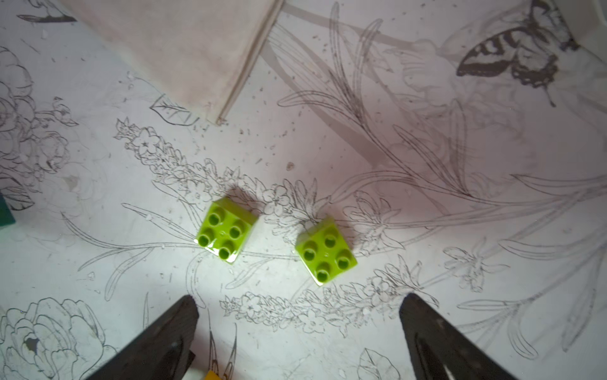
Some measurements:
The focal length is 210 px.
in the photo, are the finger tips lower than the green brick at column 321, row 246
yes
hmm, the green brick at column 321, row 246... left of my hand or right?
right
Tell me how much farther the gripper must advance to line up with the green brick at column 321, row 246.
4.8 cm
